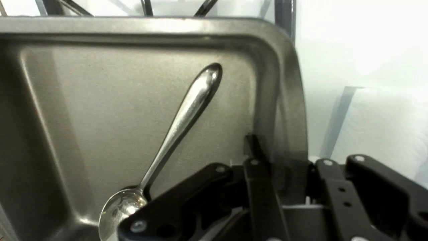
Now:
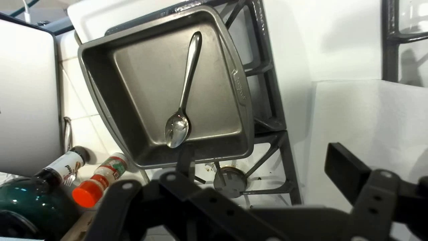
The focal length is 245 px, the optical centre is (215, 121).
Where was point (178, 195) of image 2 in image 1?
on the gripper
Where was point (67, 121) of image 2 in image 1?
out of view
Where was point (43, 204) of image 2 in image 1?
out of view
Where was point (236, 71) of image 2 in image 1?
hidden
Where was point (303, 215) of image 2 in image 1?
on the gripper
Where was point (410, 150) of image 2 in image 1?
out of view
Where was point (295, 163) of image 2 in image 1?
hidden
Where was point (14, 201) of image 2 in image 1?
out of view
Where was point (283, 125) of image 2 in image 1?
hidden
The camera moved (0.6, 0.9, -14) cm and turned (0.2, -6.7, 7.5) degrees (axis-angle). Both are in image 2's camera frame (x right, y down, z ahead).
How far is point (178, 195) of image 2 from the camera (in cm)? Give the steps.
Same point in image 1: it moves with the camera, so can't triangulate
Estimated depth ≈ 10.1 cm
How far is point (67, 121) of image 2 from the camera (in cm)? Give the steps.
Same point in image 1: out of view, so can't triangulate
Estimated depth ≈ 52.8 cm
